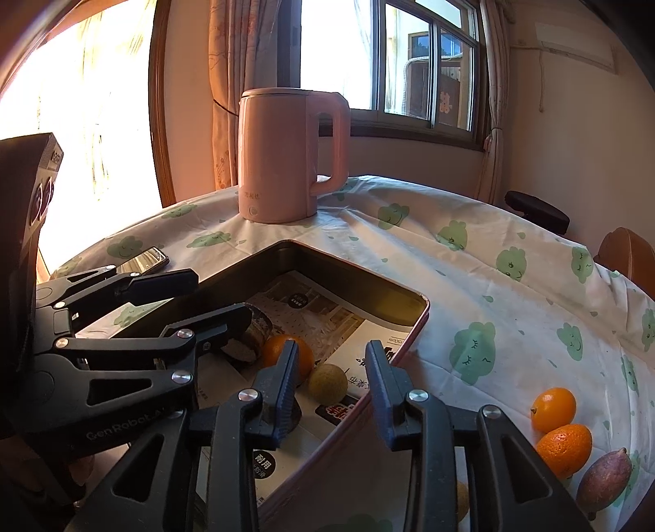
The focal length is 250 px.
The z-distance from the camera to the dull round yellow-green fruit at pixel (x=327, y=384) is 5 inches.
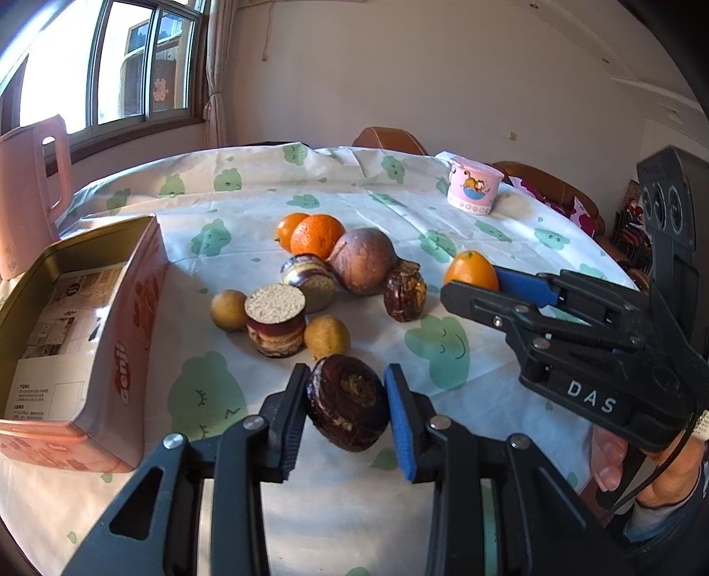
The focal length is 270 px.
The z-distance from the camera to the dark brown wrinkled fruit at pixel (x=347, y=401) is 4 inches.
